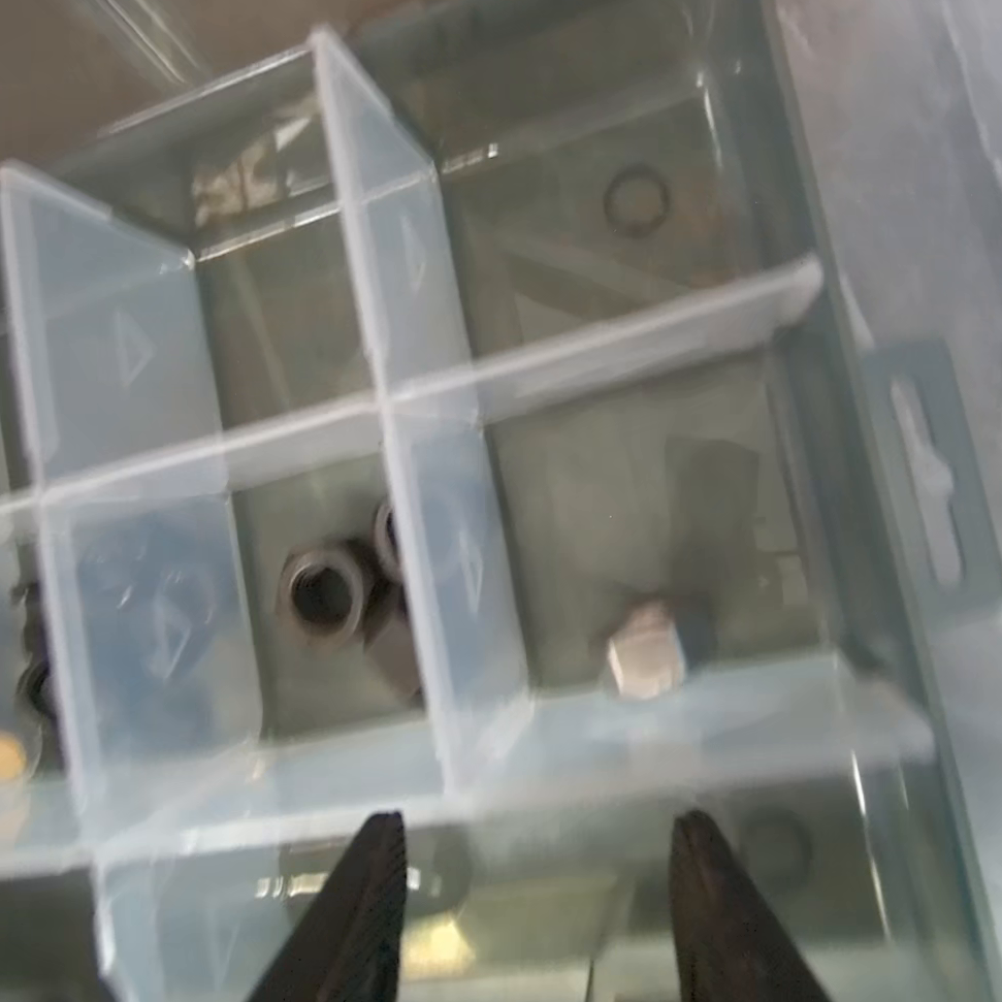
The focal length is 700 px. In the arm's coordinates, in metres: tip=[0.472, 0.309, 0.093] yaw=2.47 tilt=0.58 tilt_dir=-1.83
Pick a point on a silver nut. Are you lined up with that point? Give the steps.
Silver nut: at (644, 659)
Going straight down, the gripper lands at: (553, 804)
Error right in the image: about 0.012 m
Error up in the image: about 0.014 m
Image right, in the arm's axes = (cos(yaw), sin(yaw)) = (cos(2.47), sin(2.47)) = (-0.783, 0.622)
Image up, in the arm's axes = (-sin(yaw), cos(yaw)) = (-0.622, -0.783)
Move = error right * image right + error up * image up = 0.012 * (-0.783, 0.622) + 0.014 * (-0.622, -0.783) = (-0.018, -0.003) m
Goal = tip + move = (0.472, 0.309) + (-0.018, -0.003) = (0.454, 0.306) m
Distance to move = sqrt((-0.018)^2 + (-0.003)^2) = 0.018 m
Lined up (within 0.02 m)? 0.018 < 0.02, so yes
